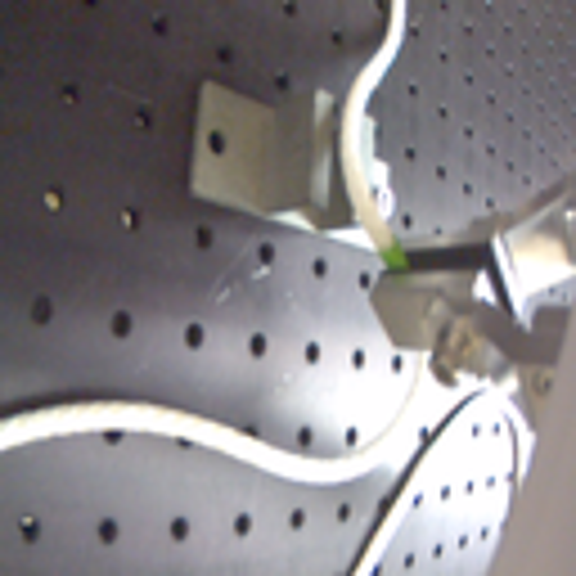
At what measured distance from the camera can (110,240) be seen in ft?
0.434

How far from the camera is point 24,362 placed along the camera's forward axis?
0.117 metres

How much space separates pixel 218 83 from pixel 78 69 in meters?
0.047

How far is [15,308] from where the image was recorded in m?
0.116

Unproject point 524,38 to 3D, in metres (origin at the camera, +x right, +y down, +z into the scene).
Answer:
(0.163, -0.134, 0.289)

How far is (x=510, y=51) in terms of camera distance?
0.902 feet

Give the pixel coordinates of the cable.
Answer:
[353,168]

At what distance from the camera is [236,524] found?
165 mm

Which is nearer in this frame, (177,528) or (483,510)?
(177,528)

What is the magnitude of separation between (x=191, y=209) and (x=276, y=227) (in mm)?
33

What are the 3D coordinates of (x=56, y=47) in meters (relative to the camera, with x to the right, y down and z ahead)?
(-0.069, -0.054, 0.121)

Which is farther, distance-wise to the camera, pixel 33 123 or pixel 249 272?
pixel 249 272

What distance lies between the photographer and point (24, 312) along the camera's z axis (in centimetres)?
11.8

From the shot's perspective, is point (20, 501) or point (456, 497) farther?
point (456, 497)

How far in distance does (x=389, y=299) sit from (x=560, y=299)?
27.3 centimetres

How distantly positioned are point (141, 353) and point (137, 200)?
0.035 metres

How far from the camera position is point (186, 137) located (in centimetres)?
14.6

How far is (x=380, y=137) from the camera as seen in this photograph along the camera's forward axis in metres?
0.199
